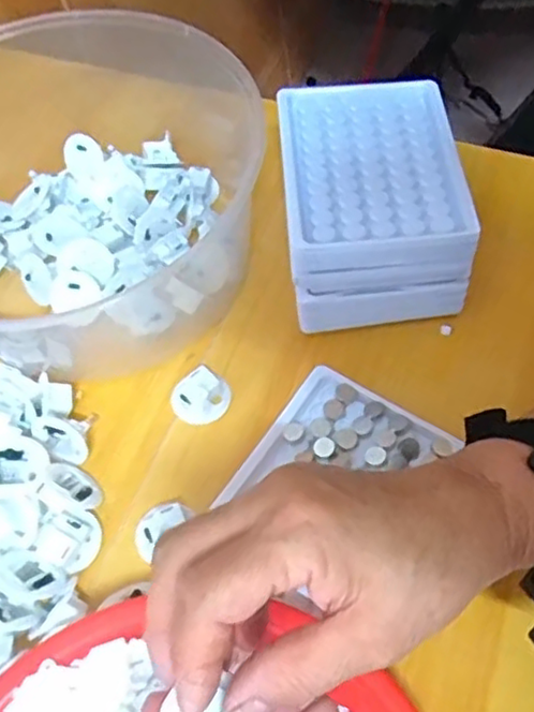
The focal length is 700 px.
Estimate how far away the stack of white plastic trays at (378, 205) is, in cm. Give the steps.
Endpoints: (378, 83), (378, 325)
True span ≈ 14.5 cm
Span in pixels = 325 - 83 = 242 px
Depth = focal length × true span / span in pixels = 700 × 14.5 / 242 = 41.9 cm
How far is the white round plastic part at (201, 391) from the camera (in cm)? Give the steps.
Endpoints: (179, 419), (221, 377)
True span ≈ 3.4 cm
Span in pixels = √((221 - 179)² + (419 - 377)²) = 59 px
Depth = focal length × true span / span in pixels = 700 × 3.4 / 59 = 40.3 cm
